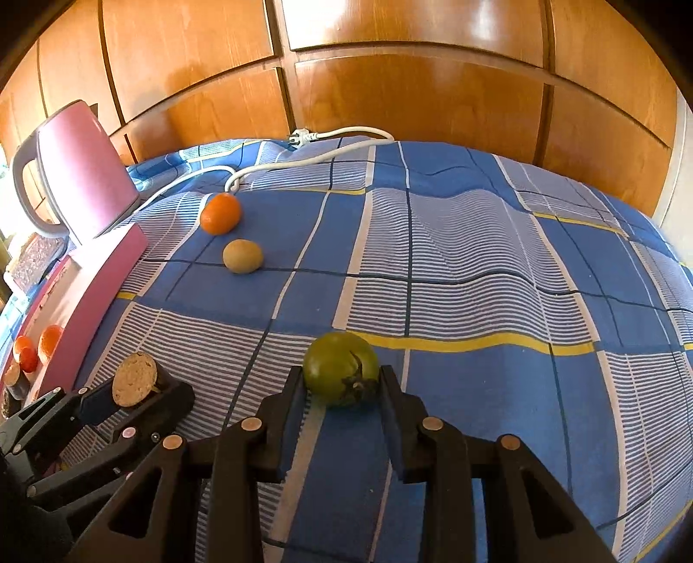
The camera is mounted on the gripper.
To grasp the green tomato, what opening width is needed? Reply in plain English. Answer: About 0.032 meters, judging by the image.
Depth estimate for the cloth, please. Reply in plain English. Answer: That's 0.155 meters.
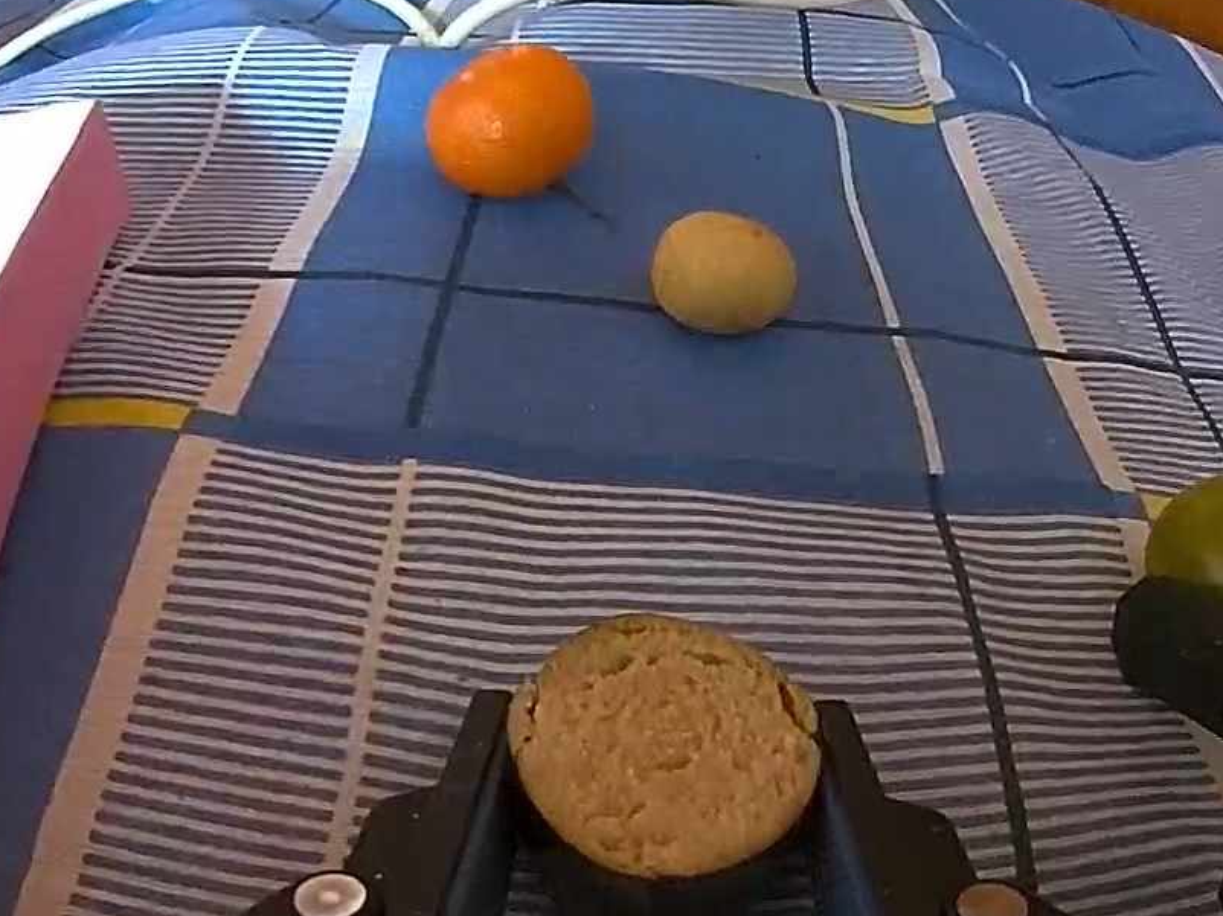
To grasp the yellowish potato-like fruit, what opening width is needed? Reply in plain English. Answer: About 0.030 meters, judging by the image.
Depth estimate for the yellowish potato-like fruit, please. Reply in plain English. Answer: That's 0.181 meters.
